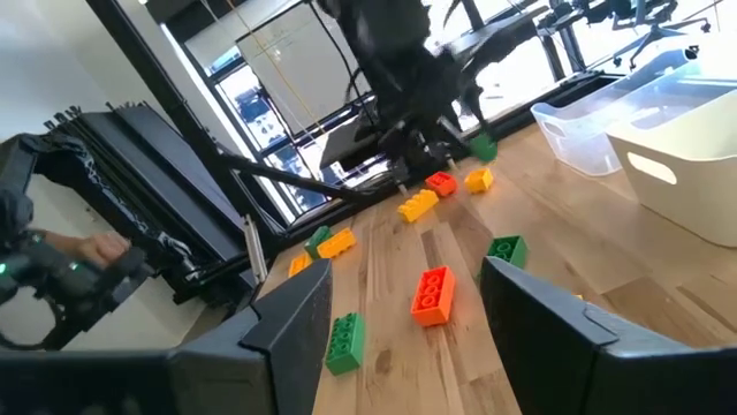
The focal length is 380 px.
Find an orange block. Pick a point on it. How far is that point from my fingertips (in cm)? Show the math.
Where the fingertips would meet: pixel (412, 271), depth ≈ 10.9 cm
Orange block: pixel (435, 287), depth ≈ 38.7 cm
Forward = object depth − fingertip depth = 38.7 − 10.9 = 27.8 cm
Right of the fingertips ≈ 5.1 cm
Down from the fingertips ≈ 6.4 cm
Distance = √(forward² + right² + down²) = √(27.8² + 5.1² + 6.4²) = 29.0 cm
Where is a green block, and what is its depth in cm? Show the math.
Pixel: (343, 359)
Edges: (343, 372), (347, 314)
Size in the image = √((347 − 343)² + (372 − 314)²) = 58 px
Actual size ≈ 6.2 cm
Distance = focal length × actual size ÷ size in the image = 380 × 6.2 ÷ 58 = 40.6 cm
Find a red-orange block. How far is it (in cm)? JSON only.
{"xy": [441, 182], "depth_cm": 62.3}
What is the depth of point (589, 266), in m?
0.334
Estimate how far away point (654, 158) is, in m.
0.292
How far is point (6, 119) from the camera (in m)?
1.965
